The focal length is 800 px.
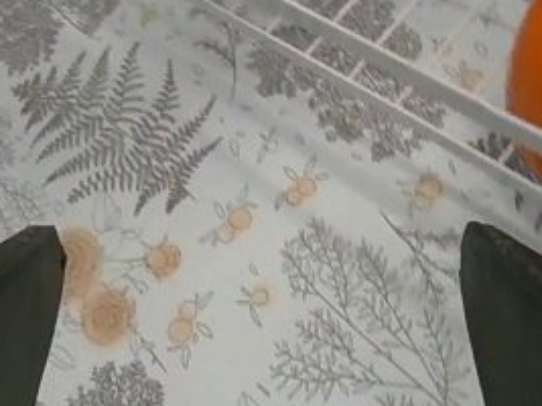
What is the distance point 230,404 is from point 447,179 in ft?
0.462

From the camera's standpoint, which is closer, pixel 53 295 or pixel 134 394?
pixel 53 295

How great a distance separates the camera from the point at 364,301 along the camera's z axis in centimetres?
35.8

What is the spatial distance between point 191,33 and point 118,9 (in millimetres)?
62

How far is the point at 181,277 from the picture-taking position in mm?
396

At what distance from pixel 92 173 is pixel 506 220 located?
224mm

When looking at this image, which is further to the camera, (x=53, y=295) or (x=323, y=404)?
(x=323, y=404)

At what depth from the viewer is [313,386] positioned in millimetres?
351

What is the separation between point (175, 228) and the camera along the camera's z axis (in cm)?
40.8

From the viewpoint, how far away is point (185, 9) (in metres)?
0.470

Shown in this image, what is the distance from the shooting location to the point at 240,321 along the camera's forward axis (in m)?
0.376

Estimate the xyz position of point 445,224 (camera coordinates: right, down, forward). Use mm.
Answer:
(78, 9, 359)

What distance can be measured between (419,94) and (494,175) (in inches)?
2.45

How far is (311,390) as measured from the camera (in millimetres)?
350

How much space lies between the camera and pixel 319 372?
35.2cm

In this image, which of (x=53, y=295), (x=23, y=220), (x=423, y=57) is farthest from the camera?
(x=23, y=220)

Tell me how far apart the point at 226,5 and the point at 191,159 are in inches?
3.98

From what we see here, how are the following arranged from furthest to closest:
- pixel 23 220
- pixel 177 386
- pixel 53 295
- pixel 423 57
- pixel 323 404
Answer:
pixel 23 220, pixel 423 57, pixel 177 386, pixel 323 404, pixel 53 295

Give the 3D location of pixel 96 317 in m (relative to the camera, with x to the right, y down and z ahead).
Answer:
(-0.087, 0.057, 0.403)

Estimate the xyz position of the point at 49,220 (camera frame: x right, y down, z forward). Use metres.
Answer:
(-0.122, 0.009, 0.440)

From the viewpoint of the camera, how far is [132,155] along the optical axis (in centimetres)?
43.7

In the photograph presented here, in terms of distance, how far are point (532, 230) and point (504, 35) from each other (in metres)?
0.103

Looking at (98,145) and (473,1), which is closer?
(473,1)
